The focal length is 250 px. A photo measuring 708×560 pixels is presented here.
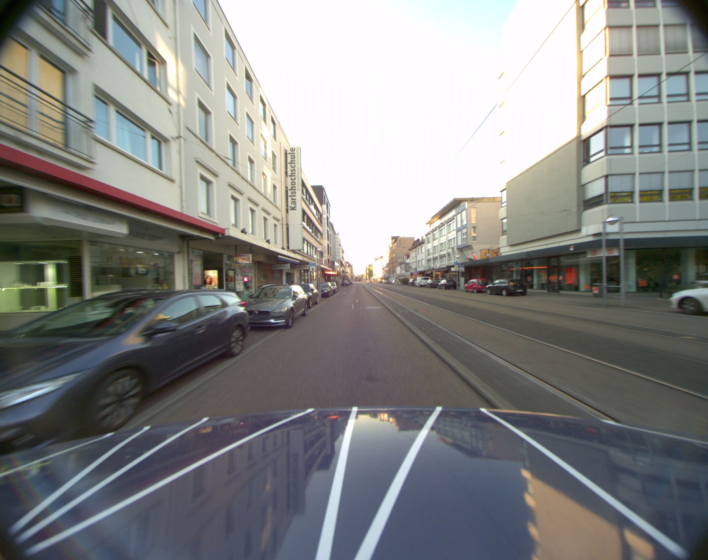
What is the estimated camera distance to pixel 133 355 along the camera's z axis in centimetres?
293

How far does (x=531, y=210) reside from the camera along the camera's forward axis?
23091mm

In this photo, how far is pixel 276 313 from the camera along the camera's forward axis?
7.95m

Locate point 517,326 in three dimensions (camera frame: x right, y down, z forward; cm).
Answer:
(501, 136, 770)

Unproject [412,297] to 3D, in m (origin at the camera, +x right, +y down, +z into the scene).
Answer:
(4.66, 1.20, 20.17)

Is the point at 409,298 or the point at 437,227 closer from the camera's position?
the point at 409,298

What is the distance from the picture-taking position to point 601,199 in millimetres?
16994

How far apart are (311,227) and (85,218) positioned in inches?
1244

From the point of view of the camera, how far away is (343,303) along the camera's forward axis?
58.6 feet

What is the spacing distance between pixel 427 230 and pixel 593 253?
43.4 m

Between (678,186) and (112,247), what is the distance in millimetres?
29663

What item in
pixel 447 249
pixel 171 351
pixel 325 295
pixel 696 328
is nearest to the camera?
pixel 171 351

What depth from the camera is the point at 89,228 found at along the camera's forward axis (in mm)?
5351

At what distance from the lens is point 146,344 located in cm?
306

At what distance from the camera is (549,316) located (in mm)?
9602

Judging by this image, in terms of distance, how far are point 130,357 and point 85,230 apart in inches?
172

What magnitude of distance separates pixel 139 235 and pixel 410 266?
232 ft

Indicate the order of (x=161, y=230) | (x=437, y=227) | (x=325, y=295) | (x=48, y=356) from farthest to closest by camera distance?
(x=437, y=227), (x=325, y=295), (x=161, y=230), (x=48, y=356)

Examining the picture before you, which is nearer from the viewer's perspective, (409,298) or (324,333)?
(324,333)

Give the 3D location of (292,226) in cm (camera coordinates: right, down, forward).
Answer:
(-609, -540, 2388)

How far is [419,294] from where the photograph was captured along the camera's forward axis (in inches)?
915

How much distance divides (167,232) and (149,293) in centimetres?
396

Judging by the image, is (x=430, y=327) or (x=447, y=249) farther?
(x=447, y=249)
